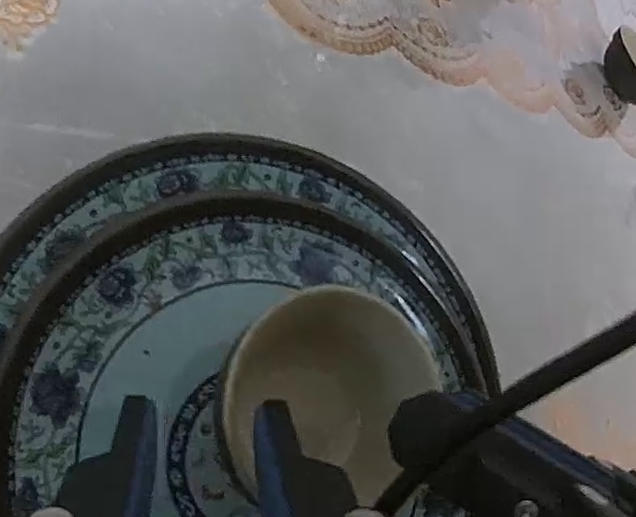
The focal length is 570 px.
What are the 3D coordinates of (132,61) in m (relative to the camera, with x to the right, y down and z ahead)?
(-0.064, -0.071, 0.185)

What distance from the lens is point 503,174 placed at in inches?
10.08

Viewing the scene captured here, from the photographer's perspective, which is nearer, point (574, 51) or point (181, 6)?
point (181, 6)

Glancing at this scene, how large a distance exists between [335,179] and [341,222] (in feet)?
0.053

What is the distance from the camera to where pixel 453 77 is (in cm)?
26.3

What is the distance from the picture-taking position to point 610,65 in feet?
1.117

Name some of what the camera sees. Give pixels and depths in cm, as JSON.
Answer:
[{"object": "larger plate", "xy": [298, 185], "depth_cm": 17.8}, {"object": "smaller plate", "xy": [132, 305], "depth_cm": 14.3}]

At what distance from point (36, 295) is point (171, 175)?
5.3cm

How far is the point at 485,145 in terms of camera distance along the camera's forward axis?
257mm

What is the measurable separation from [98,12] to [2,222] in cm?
9.1

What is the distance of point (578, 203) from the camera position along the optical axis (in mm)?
282

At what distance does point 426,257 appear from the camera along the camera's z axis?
192 mm

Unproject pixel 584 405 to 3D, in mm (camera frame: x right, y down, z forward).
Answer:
(130, 67, 241)

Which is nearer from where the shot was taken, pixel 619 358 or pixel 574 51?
pixel 619 358

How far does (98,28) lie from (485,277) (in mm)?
181

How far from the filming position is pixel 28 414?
0.118 m

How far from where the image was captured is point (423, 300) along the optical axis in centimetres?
18.2

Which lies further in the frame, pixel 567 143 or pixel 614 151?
pixel 614 151
